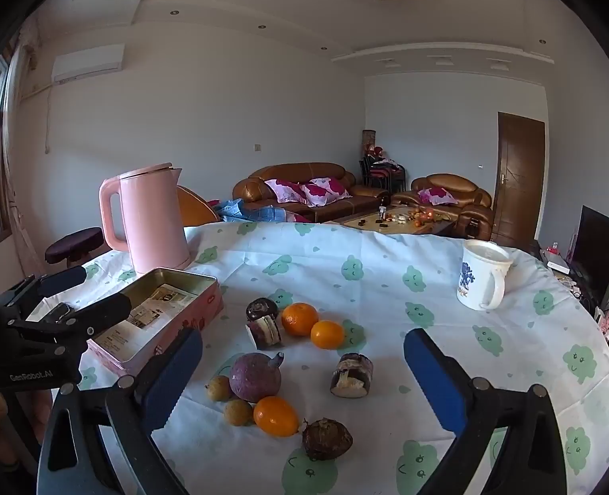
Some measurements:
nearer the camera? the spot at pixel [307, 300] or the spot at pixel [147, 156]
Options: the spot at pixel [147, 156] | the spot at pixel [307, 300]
the spot at pixel [307, 300]
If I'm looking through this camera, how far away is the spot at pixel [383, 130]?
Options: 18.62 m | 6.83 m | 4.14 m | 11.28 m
4.14 m
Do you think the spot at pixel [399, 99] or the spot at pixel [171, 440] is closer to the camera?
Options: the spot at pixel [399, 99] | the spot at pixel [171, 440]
the spot at pixel [171, 440]
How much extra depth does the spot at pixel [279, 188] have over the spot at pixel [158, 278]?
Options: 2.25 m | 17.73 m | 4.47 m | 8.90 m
2.25 m
